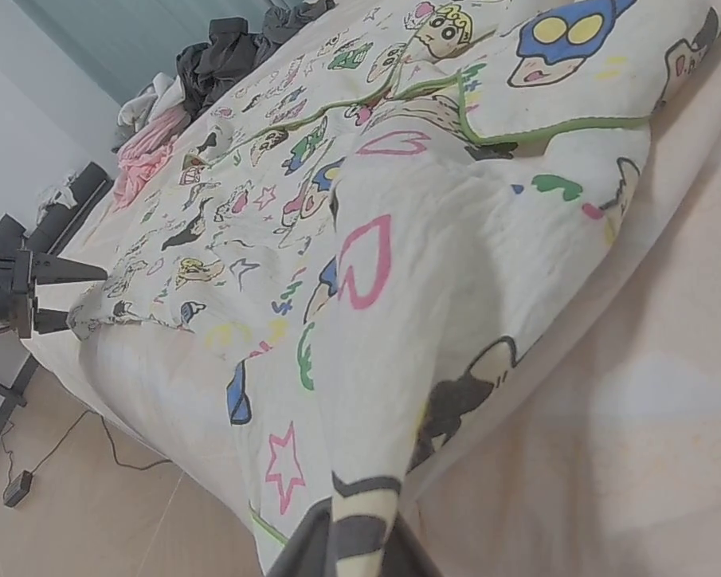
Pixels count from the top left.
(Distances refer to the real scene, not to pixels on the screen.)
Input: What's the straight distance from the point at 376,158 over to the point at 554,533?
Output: 9.9 cm
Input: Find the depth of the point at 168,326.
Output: 26.2 cm
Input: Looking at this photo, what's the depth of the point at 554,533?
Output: 8.3 cm
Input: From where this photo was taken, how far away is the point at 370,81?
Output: 30.7 cm
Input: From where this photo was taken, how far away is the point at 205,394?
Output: 19.3 cm
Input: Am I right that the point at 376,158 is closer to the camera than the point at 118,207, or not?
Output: yep
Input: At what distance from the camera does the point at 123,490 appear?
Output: 93.9 cm
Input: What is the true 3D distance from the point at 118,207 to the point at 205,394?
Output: 79.9 cm
